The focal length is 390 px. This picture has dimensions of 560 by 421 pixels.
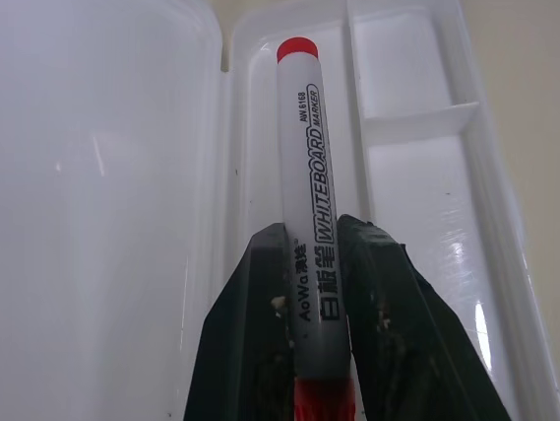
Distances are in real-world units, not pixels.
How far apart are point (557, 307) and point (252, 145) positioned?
0.11m

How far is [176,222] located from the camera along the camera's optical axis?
0.13m

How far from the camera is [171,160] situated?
0.430ft

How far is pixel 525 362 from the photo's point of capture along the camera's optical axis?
0.10 meters

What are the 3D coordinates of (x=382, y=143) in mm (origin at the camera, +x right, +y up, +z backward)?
(35, 23, -133)

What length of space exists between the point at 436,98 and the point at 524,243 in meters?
0.06

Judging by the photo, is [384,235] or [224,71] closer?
[384,235]

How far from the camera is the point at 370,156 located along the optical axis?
0.13 metres

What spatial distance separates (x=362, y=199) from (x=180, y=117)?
0.07 metres

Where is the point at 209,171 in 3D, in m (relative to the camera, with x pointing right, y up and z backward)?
(-0.025, 0.014, -0.138)

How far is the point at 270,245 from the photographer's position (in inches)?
3.24

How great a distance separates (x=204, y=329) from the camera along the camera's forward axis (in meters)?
0.07

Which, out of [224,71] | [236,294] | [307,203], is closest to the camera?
[236,294]

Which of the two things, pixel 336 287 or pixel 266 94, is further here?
pixel 266 94

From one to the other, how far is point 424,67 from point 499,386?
10.6 cm

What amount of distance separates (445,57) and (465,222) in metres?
0.06

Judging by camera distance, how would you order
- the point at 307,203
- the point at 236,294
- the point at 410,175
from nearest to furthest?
the point at 236,294
the point at 307,203
the point at 410,175

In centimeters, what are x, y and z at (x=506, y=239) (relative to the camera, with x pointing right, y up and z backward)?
(6.8, -0.9, -11.7)

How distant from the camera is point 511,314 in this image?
0.11 m

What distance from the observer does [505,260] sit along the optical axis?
0.375ft

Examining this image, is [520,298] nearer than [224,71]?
Yes

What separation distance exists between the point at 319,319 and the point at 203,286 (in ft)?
0.18

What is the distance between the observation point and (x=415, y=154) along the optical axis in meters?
0.13
